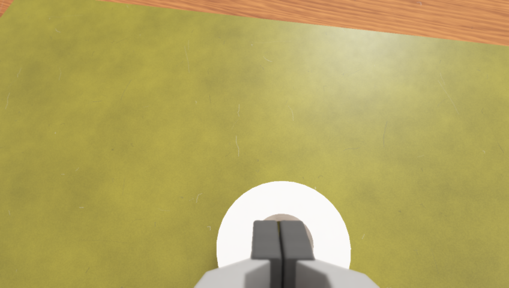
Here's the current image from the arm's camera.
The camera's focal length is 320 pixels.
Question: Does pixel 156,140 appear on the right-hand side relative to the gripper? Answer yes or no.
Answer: no

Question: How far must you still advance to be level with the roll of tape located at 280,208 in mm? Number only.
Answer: 51

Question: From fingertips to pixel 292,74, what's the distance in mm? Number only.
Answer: 145

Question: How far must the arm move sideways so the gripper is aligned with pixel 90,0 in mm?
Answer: 163 to the left

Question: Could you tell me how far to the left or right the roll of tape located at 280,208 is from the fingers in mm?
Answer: 4 to the right

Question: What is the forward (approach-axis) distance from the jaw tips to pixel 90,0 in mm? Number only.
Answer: 191

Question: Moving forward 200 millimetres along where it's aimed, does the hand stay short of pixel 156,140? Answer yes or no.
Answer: no

